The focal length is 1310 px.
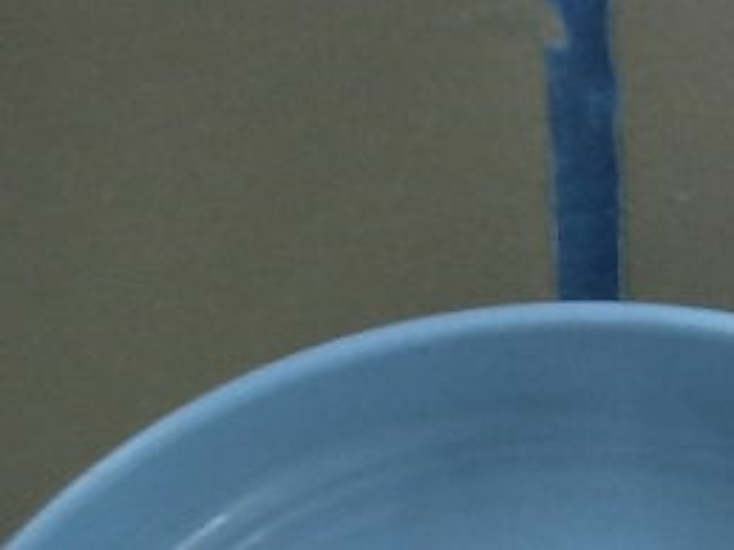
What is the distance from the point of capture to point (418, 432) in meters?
0.164

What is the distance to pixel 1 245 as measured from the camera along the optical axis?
19.6 centimetres

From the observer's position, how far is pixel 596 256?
0.589 ft

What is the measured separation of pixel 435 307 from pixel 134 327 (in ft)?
0.144

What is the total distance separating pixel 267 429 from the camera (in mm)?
162

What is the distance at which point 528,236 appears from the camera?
18.2 centimetres

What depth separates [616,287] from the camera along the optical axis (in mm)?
179

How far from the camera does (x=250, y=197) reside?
0.624 feet

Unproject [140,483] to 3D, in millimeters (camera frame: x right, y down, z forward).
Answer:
(-28, 26, 163)

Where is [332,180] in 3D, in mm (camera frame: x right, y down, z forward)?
(-5, -13, 188)

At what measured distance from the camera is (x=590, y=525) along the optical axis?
16.8 cm

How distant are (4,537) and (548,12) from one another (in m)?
0.108

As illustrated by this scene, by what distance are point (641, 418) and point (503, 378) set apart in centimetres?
1.8

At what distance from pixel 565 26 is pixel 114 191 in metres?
0.068

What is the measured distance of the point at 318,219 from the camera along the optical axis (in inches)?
7.39

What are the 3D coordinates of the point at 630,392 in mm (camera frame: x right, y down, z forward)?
(32, 14, 157)

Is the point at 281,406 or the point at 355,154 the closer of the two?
the point at 281,406

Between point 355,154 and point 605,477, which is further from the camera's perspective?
point 355,154

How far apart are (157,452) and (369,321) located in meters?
0.038

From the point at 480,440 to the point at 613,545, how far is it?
0.075ft
